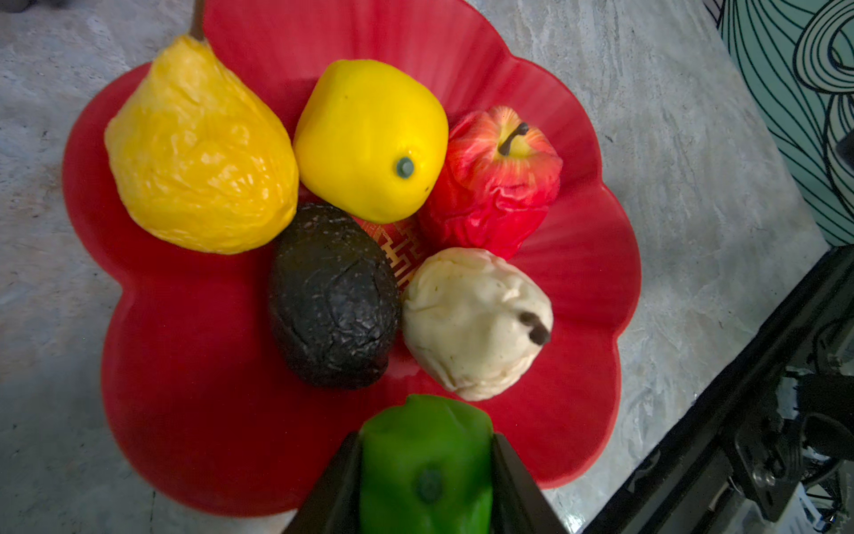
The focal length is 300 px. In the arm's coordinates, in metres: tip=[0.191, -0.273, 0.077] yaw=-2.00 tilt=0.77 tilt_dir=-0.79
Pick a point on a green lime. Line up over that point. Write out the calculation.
Green lime: pixel (425, 462)
Where the gripper would land: (418, 448)
Offset right in the picture ≈ -0.004 m
Offset up in the picture ≈ 0.001 m
Picture right, in the arm's axes = (cos(yaw), sin(yaw)) = (cos(-2.00), sin(-2.00)) = (-0.416, -0.909)
Picture up, in the arm's axes = (-sin(yaw), cos(yaw)) = (0.909, -0.416)
Move = offset right × picture right + offset up × picture up = -0.004 × (-0.416, -0.909) + 0.001 × (0.909, -0.416) = (0.003, 0.003) m
Goal = tip + move = (0.191, -0.273) + (0.003, 0.003) = (0.194, -0.270) m
Length of the move = √(0.003² + 0.003²) = 0.004 m
Lined up before the move (within 0.02 m)? 0.004 < 0.02, so yes
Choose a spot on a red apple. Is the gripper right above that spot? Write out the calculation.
Red apple: pixel (499, 180)
Where the gripper would land: (418, 448)
Offset right in the picture ≈ 0.038 m
Offset up in the picture ≈ 0.094 m
Picture right, in the arm's axes = (cos(yaw), sin(yaw)) = (cos(-2.00), sin(-2.00)) = (-0.416, -0.909)
Picture up, in the arm's axes = (-sin(yaw), cos(yaw)) = (0.909, -0.416)
Move = offset right × picture right + offset up × picture up = 0.038 × (-0.416, -0.909) + 0.094 × (0.909, -0.416) = (0.070, -0.074) m
Goal = tip + move = (0.191, -0.273) + (0.070, -0.074) = (0.261, -0.347) m
Length of the move = √(0.070² + (-0.074)²) = 0.102 m
Lined up (within 0.02 m)? 0.102 ≥ 0.02, so no
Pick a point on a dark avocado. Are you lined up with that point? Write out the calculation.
Dark avocado: pixel (332, 296)
Where the gripper would land: (418, 448)
Offset right in the picture ≈ -0.028 m
Offset up in the picture ≈ 0.046 m
Picture right, in the arm's axes = (cos(yaw), sin(yaw)) = (cos(-2.00), sin(-2.00)) = (-0.416, -0.909)
Picture up, in the arm's axes = (-sin(yaw), cos(yaw)) = (0.909, -0.416)
Move = offset right × picture right + offset up × picture up = -0.028 × (-0.416, -0.909) + 0.046 × (0.909, -0.416) = (0.053, 0.006) m
Goal = tip + move = (0.191, -0.273) + (0.053, 0.006) = (0.244, -0.267) m
Length of the move = √(0.053² + 0.006²) = 0.053 m
Lined up (within 0.02 m)? 0.053 ≥ 0.02, so no
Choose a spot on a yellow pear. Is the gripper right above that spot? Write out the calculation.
Yellow pear: pixel (198, 152)
Where the gripper would land: (418, 448)
Offset right in the picture ≈ -0.069 m
Offset up in the picture ≈ 0.081 m
Picture right, in the arm's axes = (cos(yaw), sin(yaw)) = (cos(-2.00), sin(-2.00)) = (-0.416, -0.909)
Picture up, in the arm's axes = (-sin(yaw), cos(yaw)) = (0.909, -0.416)
Move = offset right × picture right + offset up × picture up = -0.069 × (-0.416, -0.909) + 0.081 × (0.909, -0.416) = (0.102, 0.029) m
Goal = tip + move = (0.191, -0.273) + (0.102, 0.029) = (0.293, -0.244) m
Length of the move = √(0.102² + 0.029²) = 0.106 m
Lined up (within 0.02 m)? 0.106 ≥ 0.02, so no
